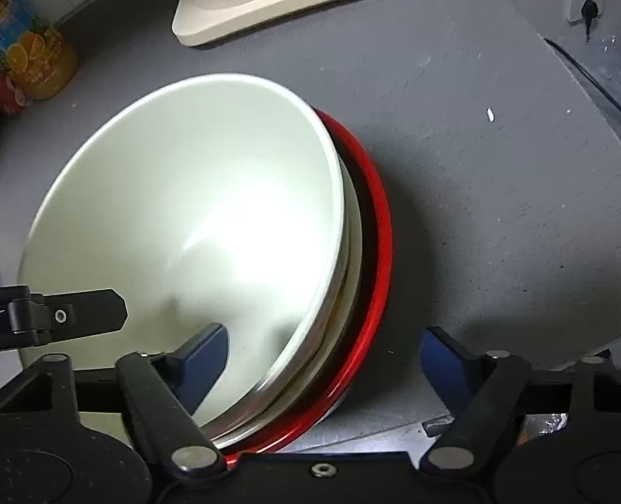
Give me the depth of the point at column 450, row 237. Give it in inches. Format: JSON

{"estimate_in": 8.7}

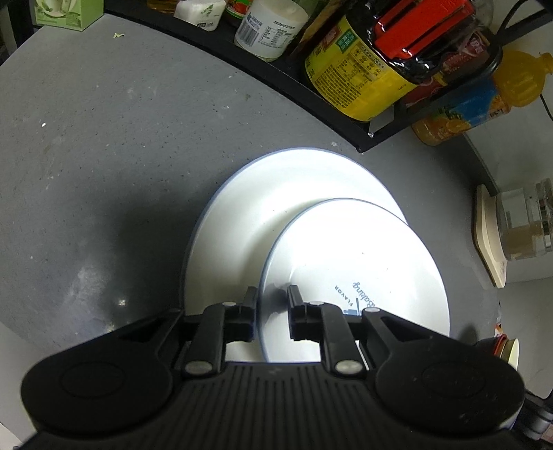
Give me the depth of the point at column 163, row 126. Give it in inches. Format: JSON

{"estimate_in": 7.0}

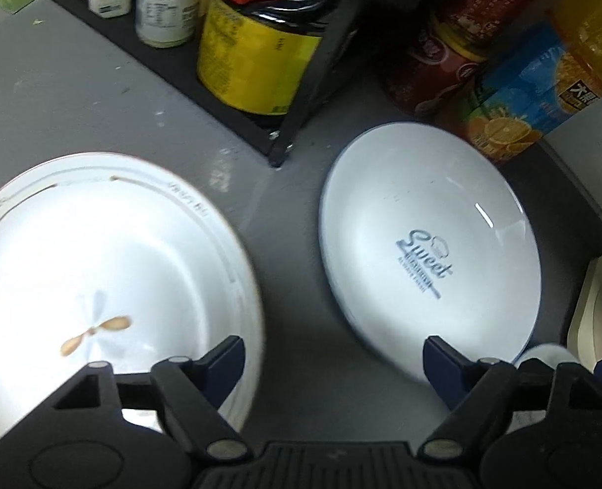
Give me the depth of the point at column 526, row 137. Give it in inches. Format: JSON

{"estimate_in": 10.1}

